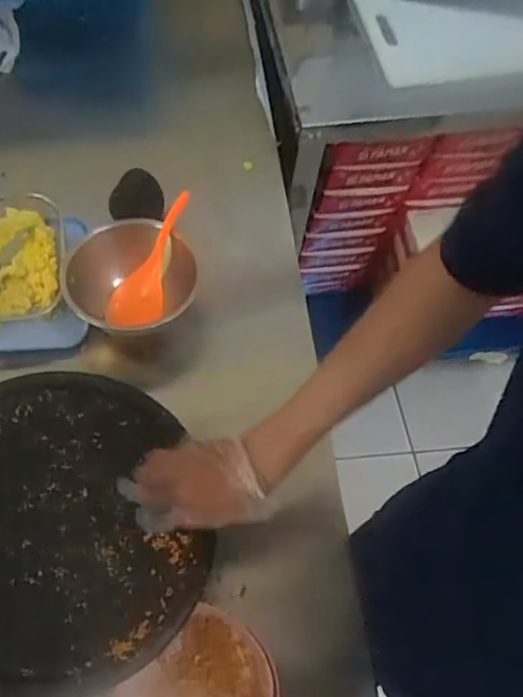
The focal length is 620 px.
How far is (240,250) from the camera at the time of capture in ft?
6.38

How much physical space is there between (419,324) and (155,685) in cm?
40.9

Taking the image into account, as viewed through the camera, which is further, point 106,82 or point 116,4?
point 106,82

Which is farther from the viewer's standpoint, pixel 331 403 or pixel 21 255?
pixel 21 255

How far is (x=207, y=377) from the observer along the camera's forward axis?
210.8 cm

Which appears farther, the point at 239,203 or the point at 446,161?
the point at 239,203

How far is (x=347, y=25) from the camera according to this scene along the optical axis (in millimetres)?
1205

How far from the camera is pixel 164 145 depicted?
1579mm

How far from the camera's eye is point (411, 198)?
4.674ft

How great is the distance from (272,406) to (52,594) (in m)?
1.68

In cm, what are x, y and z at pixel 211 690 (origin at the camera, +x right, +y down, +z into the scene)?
(-4.9, 33.1, 56.8)

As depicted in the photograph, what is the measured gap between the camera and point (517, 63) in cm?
113.8

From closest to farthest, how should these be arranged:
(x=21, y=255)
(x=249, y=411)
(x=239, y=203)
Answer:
(x=21, y=255), (x=239, y=203), (x=249, y=411)

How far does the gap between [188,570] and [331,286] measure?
1.12 metres

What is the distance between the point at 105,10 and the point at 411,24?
56.2 centimetres

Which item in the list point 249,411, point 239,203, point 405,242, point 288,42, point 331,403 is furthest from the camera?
point 249,411

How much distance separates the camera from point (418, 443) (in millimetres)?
1616

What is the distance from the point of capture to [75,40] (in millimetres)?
1224

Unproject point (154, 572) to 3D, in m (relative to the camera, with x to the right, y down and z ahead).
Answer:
(-0.109, 0.227, 0.593)

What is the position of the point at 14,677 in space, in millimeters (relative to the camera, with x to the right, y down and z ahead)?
(-228, 307, 518)

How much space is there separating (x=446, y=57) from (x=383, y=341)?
0.76 meters

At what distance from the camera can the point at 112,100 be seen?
1.40 metres

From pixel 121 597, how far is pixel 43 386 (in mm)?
256
